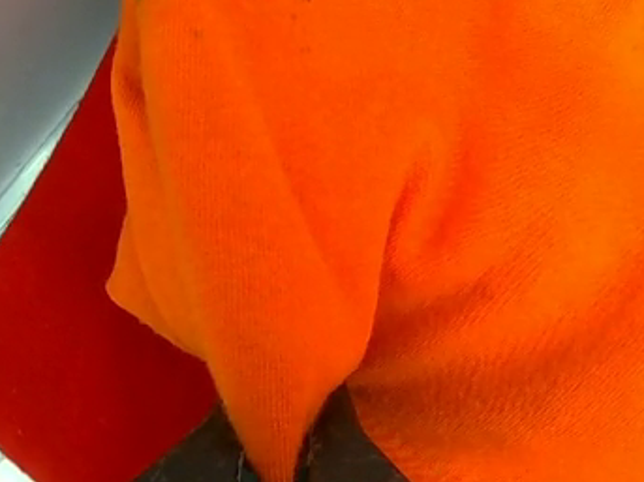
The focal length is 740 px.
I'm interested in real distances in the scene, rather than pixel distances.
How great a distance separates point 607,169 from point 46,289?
5.05 inches

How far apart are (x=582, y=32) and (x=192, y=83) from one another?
0.264 feet

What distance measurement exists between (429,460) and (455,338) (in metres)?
0.025

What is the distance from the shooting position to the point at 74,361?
0.565 ft

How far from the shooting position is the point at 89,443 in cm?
17.0

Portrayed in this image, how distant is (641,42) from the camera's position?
0.153 m

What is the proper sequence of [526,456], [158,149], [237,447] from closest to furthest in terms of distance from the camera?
[237,447], [158,149], [526,456]

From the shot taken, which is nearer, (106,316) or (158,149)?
(158,149)

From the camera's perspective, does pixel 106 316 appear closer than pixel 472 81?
No

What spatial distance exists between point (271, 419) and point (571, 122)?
0.286 ft

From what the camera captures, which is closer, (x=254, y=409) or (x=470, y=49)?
(x=254, y=409)

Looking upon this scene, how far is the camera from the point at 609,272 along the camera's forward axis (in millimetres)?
147

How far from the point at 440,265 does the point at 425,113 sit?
30 millimetres

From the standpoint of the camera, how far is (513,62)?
15.0 cm

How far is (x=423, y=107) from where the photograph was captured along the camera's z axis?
5.75 inches

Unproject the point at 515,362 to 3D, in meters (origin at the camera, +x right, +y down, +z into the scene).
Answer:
(0.038, 0.024, 0.143)

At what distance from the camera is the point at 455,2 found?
0.149 m

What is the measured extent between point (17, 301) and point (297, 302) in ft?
0.298

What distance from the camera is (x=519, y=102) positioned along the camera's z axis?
0.149 metres

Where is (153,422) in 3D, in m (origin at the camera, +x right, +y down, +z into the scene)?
(-0.040, 0.043, 0.170)

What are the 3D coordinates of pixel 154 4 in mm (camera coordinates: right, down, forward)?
(-28, -39, 126)

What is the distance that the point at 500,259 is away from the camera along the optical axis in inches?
5.64

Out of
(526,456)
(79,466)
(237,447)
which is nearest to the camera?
(237,447)
